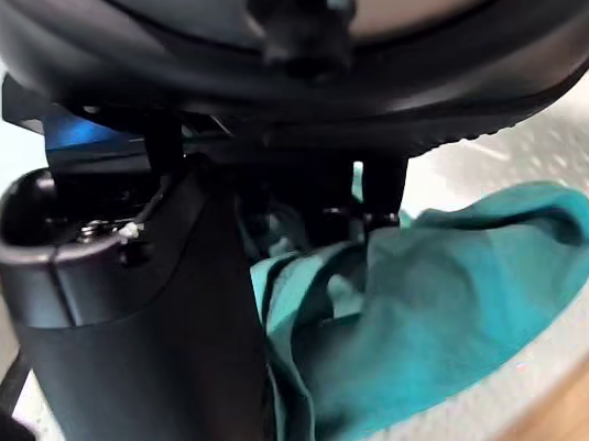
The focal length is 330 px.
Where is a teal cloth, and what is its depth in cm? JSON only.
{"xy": [383, 327], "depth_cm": 12.4}
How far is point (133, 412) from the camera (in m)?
0.061
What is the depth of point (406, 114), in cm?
6.7
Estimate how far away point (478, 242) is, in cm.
12.3
